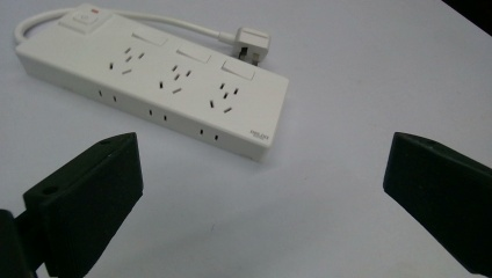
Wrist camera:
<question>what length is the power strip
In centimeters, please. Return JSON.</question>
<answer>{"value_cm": 20.6}</answer>
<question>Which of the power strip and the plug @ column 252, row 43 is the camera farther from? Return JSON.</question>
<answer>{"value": "plug"}</answer>
